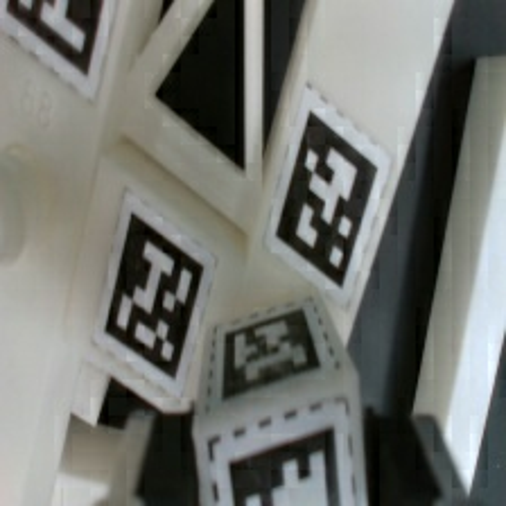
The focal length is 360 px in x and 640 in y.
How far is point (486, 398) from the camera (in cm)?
18.0
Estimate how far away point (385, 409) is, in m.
0.21
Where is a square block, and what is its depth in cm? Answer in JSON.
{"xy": [278, 416], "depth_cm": 6.2}
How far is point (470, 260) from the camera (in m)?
0.17
